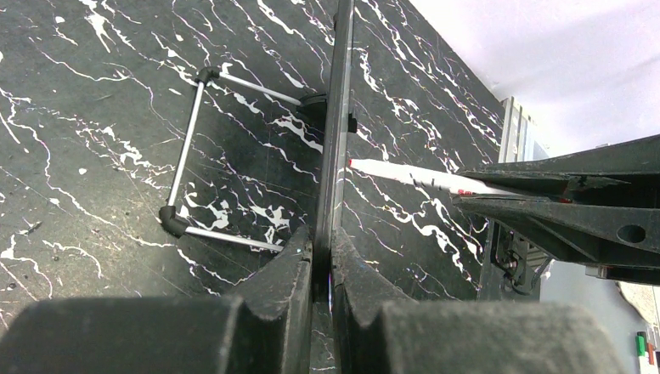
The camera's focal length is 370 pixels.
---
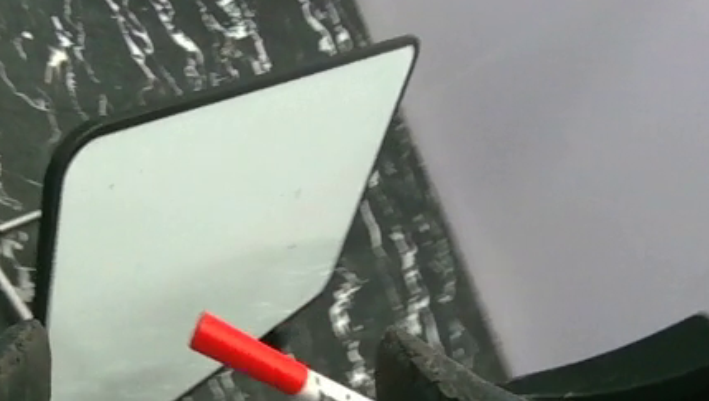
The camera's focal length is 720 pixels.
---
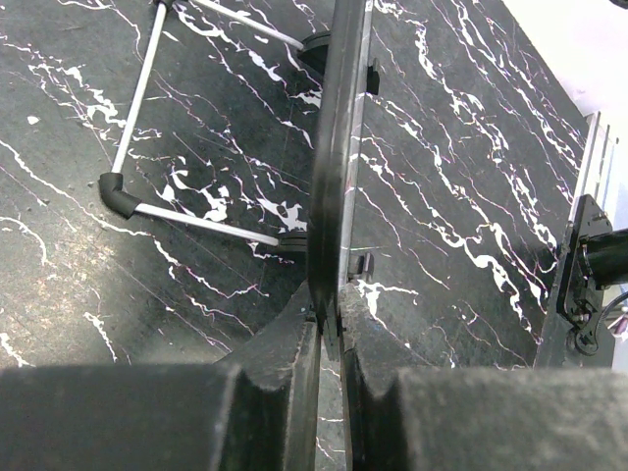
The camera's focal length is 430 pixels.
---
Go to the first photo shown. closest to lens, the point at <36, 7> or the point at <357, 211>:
point at <36, 7>
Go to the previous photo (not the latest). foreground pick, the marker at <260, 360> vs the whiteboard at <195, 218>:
marker
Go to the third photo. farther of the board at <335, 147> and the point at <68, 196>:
point at <68, 196>
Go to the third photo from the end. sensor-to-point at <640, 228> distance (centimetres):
15.8
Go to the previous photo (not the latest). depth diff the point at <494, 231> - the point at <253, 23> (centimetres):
11.9
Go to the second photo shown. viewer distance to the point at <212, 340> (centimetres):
21.1
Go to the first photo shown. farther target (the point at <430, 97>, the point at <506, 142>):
point at <506, 142>
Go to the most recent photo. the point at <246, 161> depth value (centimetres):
28.3
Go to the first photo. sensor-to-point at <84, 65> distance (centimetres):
27.7
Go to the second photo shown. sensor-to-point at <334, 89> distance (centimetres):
39.1
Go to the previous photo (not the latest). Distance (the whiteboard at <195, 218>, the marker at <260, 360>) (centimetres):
12.4
